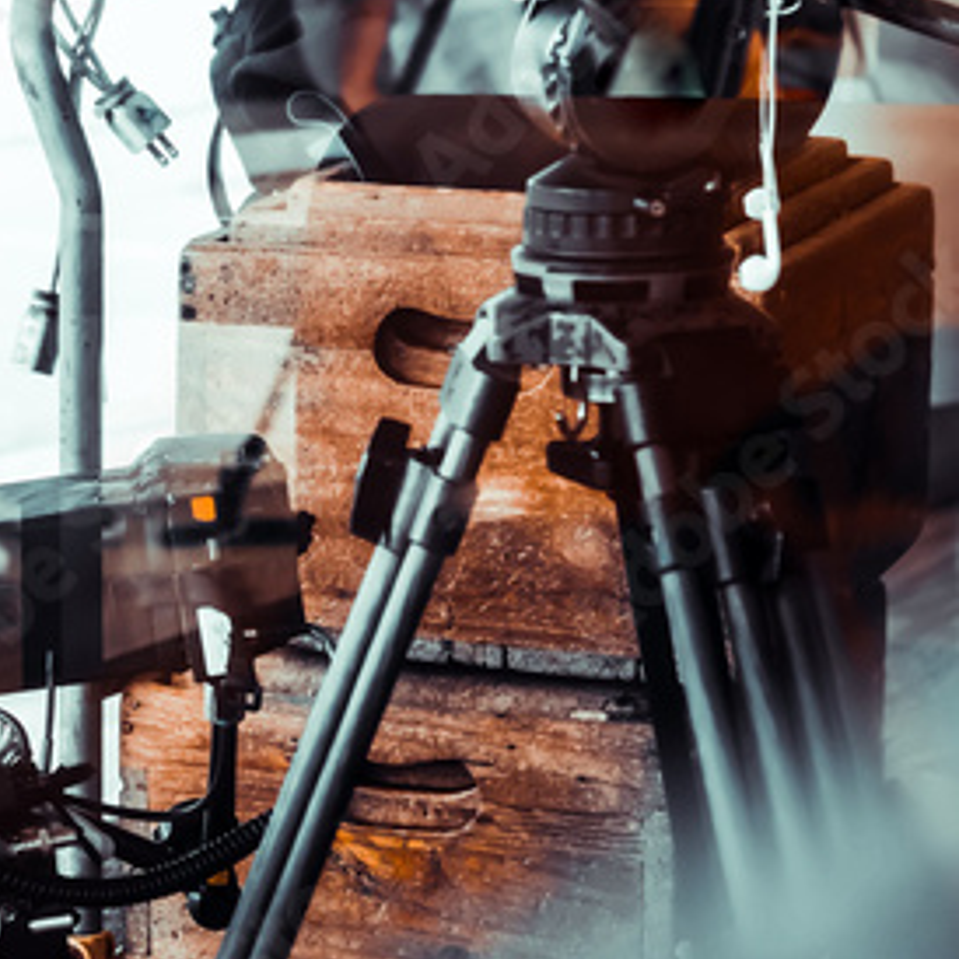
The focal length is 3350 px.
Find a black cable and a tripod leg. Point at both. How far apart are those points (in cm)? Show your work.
Black cable: at (127, 883), depth: about 202.7 cm
Tripod leg: at (691, 649), depth: about 186.0 cm
Offset in the image plane: about 36.2 cm
Depth offset = 202.7 - 186.0 = 16.7 cm
Total distance = sqrt(offset in the image plane^2 + depth offset^2) = sqrt(36.2^2 + 16.7^2) = 39.9 cm
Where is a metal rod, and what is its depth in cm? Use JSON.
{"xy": [85, 243], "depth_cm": 235.9}
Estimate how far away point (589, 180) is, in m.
1.900
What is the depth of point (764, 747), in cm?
186.3
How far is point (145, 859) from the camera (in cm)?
206.8
